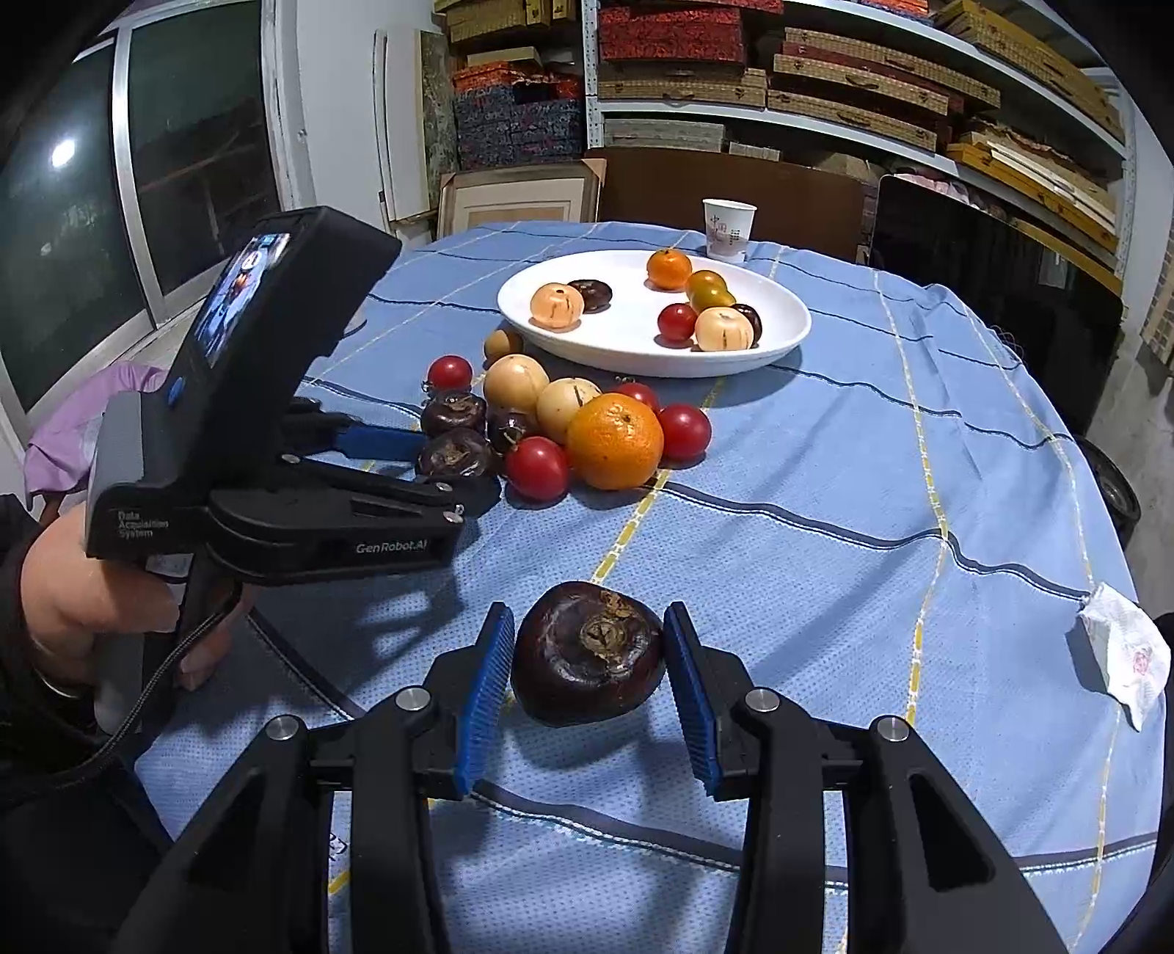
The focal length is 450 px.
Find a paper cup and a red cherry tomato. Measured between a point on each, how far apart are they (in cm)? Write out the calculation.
Paper cup: at (727, 220), depth ≈ 48.5 cm
Red cherry tomato: at (536, 465), depth ≈ 20.7 cm
Difference in the image plane ≈ 40.1 cm
Depth difference = 48.5 - 20.7 = 27.8 cm
Total distance = √(difference in the image plane² + depth difference²) = √(40.1² + 27.8²) = 48.8 cm
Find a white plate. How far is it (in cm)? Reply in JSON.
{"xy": [621, 332], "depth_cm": 33.7}
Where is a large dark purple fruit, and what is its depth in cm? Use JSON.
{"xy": [588, 657], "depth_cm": 11.4}
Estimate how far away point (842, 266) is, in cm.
55.2
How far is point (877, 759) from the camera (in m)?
0.054
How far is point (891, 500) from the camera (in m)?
0.212
